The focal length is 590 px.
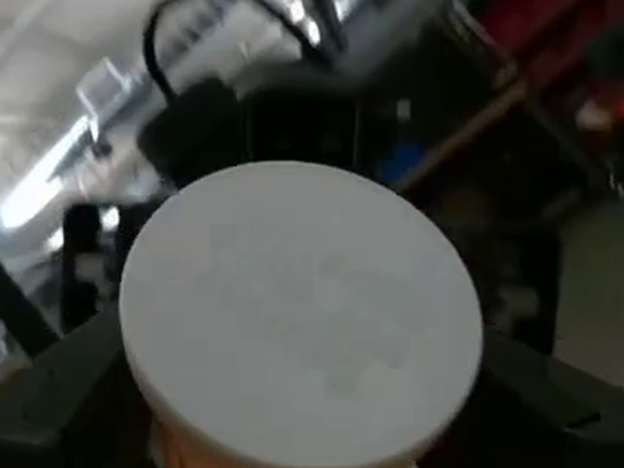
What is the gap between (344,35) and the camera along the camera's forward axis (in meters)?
4.790

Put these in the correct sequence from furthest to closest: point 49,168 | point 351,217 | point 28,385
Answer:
1. point 49,168
2. point 351,217
3. point 28,385

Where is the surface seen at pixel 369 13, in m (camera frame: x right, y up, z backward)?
(0.447, 1.767, -4.733)

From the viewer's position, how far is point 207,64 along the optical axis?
4.143 m

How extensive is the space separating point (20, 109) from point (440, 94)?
3.008 metres

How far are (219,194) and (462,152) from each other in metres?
4.253

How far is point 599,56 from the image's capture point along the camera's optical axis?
3421mm

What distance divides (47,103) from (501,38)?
321.9 centimetres

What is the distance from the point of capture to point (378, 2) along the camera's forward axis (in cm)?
471.8

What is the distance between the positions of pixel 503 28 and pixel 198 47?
2.155 metres

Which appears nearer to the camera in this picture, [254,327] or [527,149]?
[254,327]

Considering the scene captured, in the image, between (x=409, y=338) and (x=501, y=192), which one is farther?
(x=501, y=192)

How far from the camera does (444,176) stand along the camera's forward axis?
13.960ft

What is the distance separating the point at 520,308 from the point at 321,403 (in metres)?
0.164

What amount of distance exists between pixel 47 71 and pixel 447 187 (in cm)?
284.6

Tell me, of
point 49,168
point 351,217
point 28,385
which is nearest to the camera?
point 28,385

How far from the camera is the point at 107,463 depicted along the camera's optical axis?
0.229 ft

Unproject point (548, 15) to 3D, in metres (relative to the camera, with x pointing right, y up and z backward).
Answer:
(1.538, 1.451, -4.093)

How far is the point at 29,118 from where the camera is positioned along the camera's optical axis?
384.2cm

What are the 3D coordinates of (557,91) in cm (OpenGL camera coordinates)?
(157.2, 93.7, -407.5)

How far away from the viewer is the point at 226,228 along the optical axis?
0.084 meters

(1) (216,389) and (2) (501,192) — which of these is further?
(2) (501,192)

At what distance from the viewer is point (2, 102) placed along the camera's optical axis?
3.450 m
